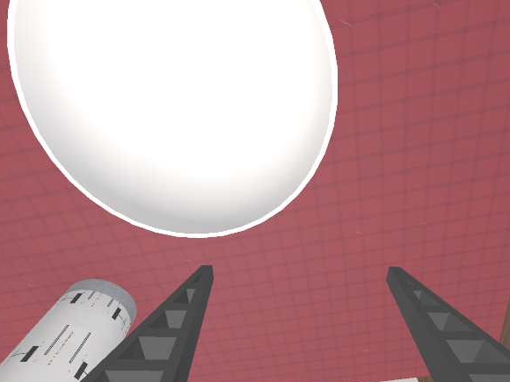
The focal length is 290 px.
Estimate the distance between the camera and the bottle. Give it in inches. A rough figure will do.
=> About 8 inches.
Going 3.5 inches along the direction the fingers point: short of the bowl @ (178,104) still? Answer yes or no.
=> Yes.
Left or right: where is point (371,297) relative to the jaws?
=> Right.
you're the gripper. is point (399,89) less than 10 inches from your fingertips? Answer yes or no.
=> Yes.
